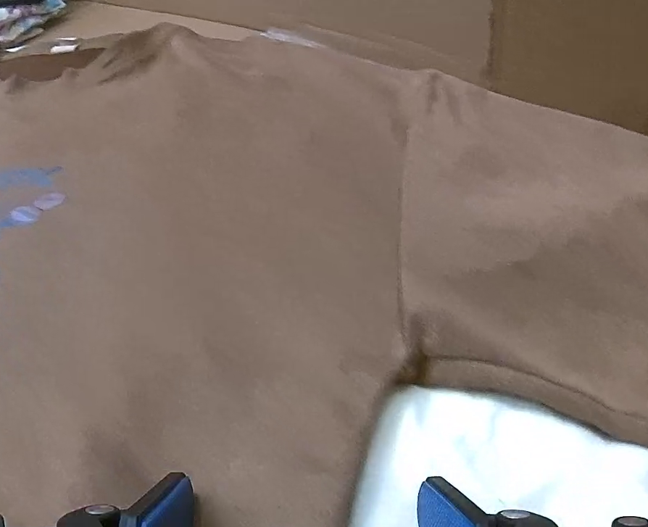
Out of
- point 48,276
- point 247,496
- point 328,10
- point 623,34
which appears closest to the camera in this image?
point 247,496

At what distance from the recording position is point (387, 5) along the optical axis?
0.365 m

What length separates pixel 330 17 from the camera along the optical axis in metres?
0.406

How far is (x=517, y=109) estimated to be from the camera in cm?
29.0

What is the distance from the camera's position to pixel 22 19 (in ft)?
1.648

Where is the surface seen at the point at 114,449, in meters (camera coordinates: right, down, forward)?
(-0.065, 0.056, 0.151)

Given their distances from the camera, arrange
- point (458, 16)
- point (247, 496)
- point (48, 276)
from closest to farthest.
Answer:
point (247, 496) → point (48, 276) → point (458, 16)

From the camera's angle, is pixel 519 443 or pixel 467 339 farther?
pixel 467 339

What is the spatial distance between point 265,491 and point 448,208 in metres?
0.142

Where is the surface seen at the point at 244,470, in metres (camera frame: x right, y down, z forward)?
(-0.023, 0.059, 0.145)

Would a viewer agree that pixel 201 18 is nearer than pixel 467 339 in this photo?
No

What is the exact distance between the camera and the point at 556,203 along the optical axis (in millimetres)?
229

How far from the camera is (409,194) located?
23.6 cm

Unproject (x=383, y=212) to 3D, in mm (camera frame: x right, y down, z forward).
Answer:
(25, -22, 228)

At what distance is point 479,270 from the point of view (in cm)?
20.1

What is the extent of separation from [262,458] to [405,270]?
90 mm

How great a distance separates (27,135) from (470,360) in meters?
0.282

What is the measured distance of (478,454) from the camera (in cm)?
15.2

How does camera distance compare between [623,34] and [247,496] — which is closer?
[247,496]

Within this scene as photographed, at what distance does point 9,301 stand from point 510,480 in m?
0.204

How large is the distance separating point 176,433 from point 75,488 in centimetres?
3.7

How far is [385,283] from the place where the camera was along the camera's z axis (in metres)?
0.198

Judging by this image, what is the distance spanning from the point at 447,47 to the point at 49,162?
268mm
